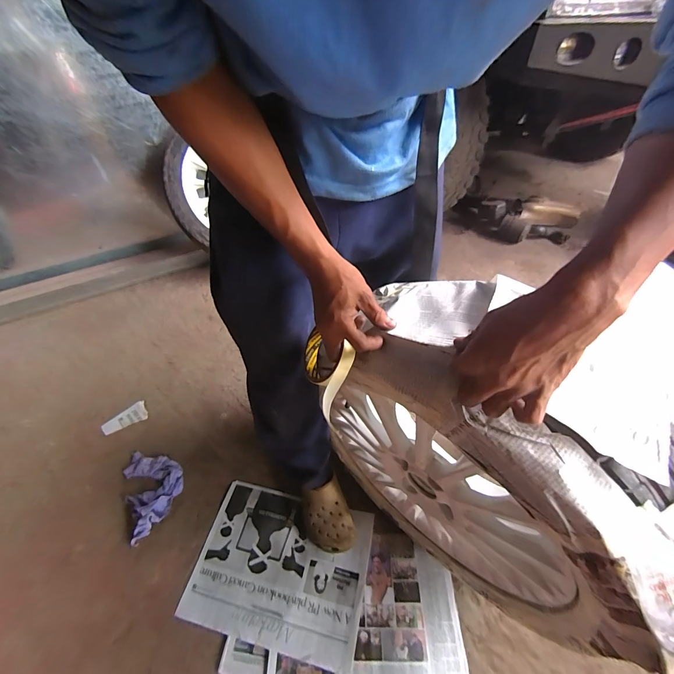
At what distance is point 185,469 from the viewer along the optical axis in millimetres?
889

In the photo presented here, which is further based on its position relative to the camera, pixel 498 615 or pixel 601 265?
pixel 498 615

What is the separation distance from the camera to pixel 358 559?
28.97 inches

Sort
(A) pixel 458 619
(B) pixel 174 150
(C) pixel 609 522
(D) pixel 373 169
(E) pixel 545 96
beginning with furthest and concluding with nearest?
(E) pixel 545 96 > (B) pixel 174 150 > (A) pixel 458 619 > (D) pixel 373 169 > (C) pixel 609 522

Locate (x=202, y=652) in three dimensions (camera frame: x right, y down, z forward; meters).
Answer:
(-0.266, 0.624, 0.652)

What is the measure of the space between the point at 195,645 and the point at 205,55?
0.94 metres

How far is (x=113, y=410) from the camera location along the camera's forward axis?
41.36 inches

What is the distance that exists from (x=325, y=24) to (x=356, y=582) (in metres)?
0.88

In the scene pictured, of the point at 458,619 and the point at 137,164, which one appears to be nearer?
the point at 458,619

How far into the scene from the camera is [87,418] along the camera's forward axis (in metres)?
1.04

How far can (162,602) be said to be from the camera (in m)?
0.71

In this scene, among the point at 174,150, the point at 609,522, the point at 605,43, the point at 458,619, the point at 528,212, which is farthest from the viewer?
the point at 528,212

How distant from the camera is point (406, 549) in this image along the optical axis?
75.4cm

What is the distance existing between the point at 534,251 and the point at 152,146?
181.7 cm

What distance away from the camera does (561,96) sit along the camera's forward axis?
52.14 inches

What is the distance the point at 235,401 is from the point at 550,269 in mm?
1409

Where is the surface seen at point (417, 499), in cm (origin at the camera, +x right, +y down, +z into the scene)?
(14.7, 29.8, 60.7)

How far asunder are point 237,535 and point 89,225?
58.68 inches

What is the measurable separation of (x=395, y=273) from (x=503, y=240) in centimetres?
146.1

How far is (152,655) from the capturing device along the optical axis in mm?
652

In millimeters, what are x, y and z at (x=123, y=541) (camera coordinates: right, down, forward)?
(-521, 498, 806)

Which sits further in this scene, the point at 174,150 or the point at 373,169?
the point at 174,150

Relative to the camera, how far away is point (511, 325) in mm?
252
